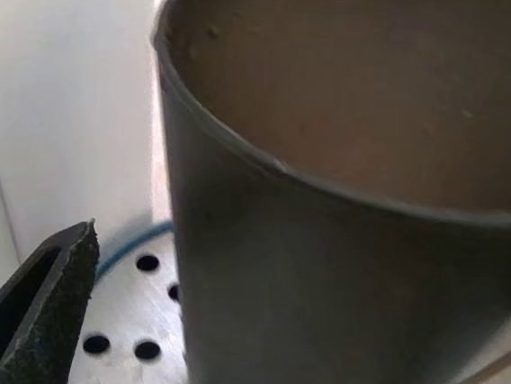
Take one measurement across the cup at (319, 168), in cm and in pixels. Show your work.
Actual size ≈ 7.1 cm
Edges: (158, 18), (496, 332)
Apparent size = √((496 − 158)² + (332 − 18)²) = 461 px
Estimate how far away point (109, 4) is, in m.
0.14
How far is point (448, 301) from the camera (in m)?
0.08
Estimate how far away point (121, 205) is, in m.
0.19
